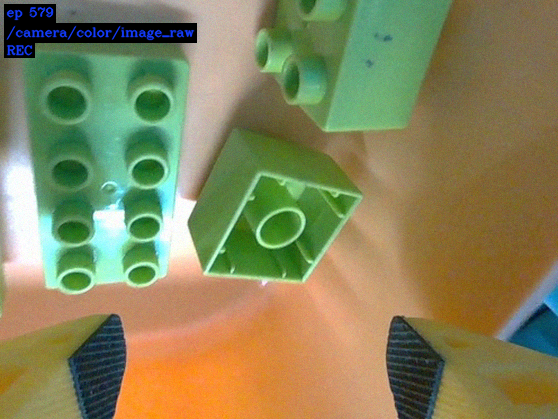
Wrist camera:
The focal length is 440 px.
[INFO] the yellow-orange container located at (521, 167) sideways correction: Right 4.8 centimeters
